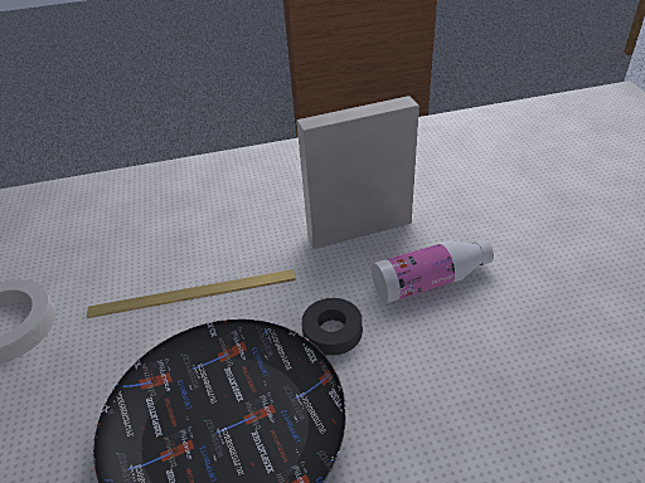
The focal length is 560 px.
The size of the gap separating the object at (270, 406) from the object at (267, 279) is 7.0 cm.
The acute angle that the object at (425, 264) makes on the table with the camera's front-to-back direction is 73 deg.
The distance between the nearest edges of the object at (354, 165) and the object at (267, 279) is 4.7 cm.
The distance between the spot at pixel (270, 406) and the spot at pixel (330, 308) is 13.1 cm.
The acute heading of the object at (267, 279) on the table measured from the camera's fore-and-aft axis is 81 deg.
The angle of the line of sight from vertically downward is 48 deg.
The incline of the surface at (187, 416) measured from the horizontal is 0 deg.
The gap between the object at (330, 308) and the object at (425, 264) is 3.6 cm.
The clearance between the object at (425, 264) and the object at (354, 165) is 8.4 cm.
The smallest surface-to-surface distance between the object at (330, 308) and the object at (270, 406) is 0.9 cm.
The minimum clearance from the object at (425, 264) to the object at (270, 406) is 10.5 cm.
